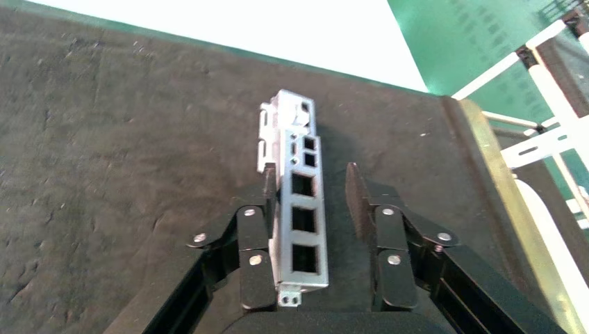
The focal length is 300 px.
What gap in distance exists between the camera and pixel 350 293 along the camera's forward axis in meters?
0.199

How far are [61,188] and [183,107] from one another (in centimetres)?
8.1

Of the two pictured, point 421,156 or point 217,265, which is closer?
point 217,265

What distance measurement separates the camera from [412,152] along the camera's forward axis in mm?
275

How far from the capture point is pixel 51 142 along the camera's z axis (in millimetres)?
155

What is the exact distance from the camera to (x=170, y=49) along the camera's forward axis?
0.209m

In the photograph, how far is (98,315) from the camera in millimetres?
135

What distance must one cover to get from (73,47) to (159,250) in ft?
0.440

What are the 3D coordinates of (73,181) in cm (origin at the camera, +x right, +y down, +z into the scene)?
(-11.2, 0.6, 15.1)

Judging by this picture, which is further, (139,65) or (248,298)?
(139,65)

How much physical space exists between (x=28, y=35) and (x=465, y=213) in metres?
0.341

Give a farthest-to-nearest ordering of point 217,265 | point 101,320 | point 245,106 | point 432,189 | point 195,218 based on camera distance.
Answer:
point 432,189 > point 245,106 > point 195,218 > point 101,320 > point 217,265

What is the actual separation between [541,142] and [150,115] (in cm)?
48.4

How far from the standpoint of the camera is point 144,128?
0.585ft

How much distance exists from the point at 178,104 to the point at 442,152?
0.787ft

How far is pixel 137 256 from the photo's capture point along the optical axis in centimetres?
15.0

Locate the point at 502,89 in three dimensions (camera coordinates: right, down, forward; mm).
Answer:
(1358, -532, 1963)

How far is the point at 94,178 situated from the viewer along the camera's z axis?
0.512 feet

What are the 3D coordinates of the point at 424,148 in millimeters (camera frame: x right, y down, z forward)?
(122, -21, 284)

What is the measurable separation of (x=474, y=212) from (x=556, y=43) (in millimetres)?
793

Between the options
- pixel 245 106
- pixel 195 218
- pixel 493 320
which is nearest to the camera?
pixel 493 320

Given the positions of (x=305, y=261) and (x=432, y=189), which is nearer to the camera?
(x=305, y=261)

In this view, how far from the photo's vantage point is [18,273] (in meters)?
0.129
